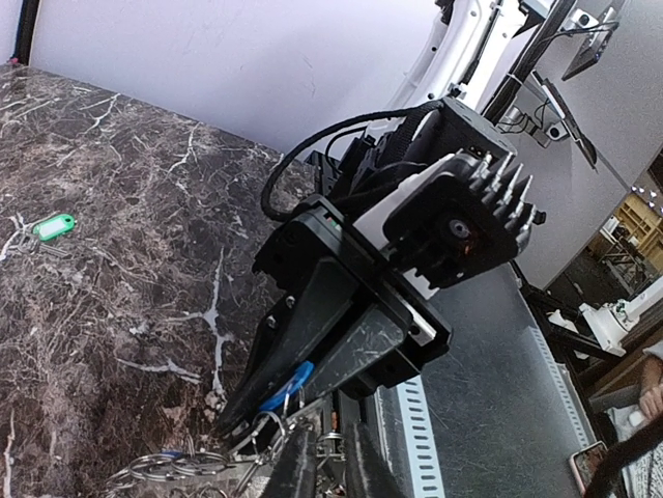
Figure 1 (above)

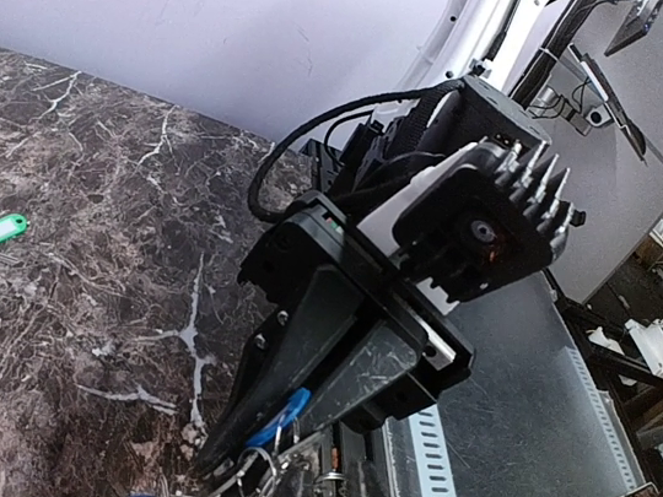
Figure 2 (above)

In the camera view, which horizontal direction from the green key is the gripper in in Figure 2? right
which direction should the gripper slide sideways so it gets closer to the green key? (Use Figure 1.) left
